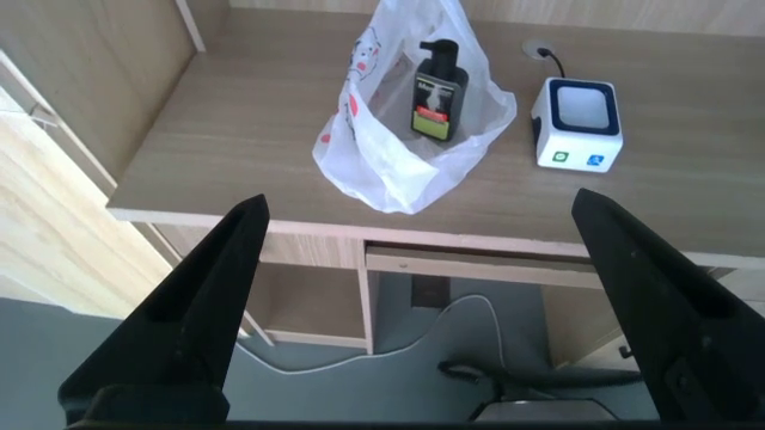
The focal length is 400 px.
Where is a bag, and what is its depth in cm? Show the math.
Position in the image: (395, 169)
Opposite edges: (349, 65), (486, 148)
Span in pixels = √((486 − 349)² + (148 − 65)²) = 160 px
Physical span ≈ 18.4 cm
Depth = focal length × physical span / span in pixels = 400 × 18.4 / 160 = 46.0 cm
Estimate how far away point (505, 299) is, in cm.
116.4
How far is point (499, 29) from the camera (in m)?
0.712
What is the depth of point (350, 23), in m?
0.719
